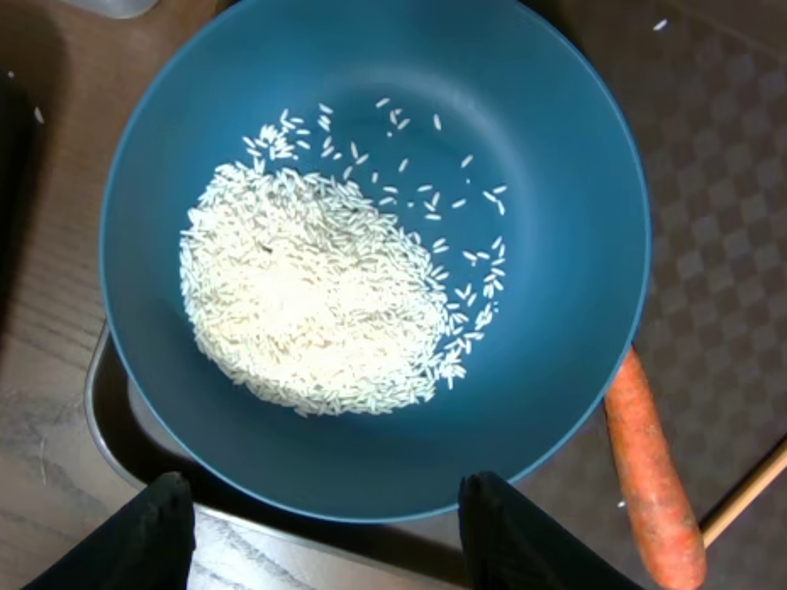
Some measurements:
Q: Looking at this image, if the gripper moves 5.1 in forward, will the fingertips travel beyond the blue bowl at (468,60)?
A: No.
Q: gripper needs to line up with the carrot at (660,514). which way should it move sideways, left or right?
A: Right.
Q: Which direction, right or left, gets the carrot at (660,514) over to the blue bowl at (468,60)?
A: Left.
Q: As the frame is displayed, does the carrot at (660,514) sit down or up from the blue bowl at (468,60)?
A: Down.
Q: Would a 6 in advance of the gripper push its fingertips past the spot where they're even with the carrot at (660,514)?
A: Yes.
